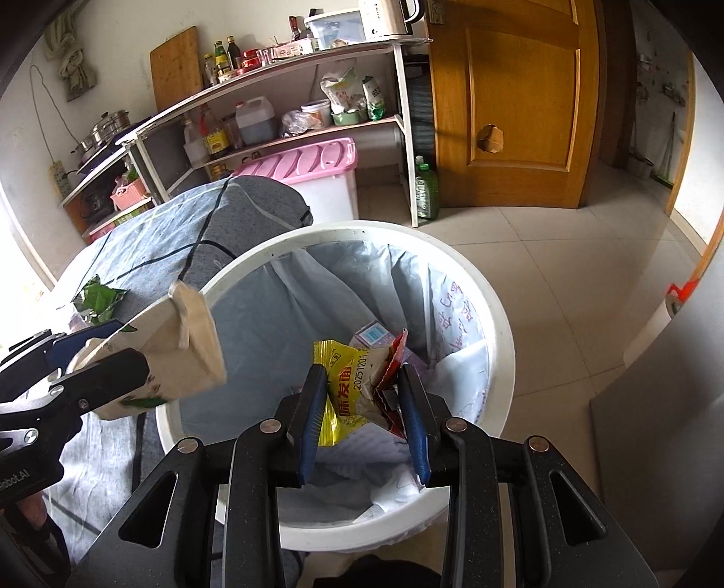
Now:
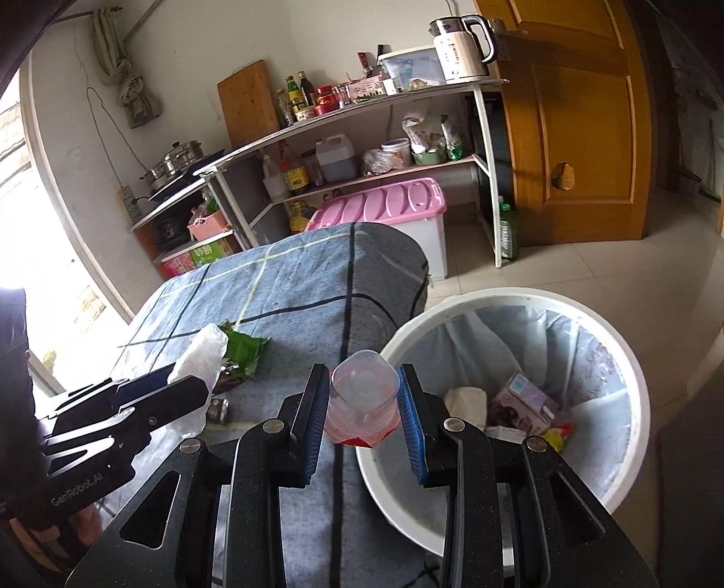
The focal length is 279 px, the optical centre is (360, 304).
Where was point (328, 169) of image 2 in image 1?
[247, 131]
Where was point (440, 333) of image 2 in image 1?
[266, 273]
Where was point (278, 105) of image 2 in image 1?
[204, 70]
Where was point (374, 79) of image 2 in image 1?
[301, 42]
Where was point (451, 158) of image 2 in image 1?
[372, 119]
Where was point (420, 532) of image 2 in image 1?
hidden
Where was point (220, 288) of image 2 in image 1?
[113, 251]
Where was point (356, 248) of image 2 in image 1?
[222, 199]
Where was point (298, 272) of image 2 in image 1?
[169, 227]
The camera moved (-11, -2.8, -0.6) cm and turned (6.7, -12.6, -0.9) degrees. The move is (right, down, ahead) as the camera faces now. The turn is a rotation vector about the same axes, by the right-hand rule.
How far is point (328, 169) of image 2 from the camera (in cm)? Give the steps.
Same point in image 1: (247, 131)
Lens distortion: too large to triangulate
Estimated depth ≈ 115.5 cm
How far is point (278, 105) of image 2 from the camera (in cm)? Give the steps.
Same point in image 1: (204, 70)
Lens distortion: too large to triangulate
Estimated depth ≈ 106.2 cm
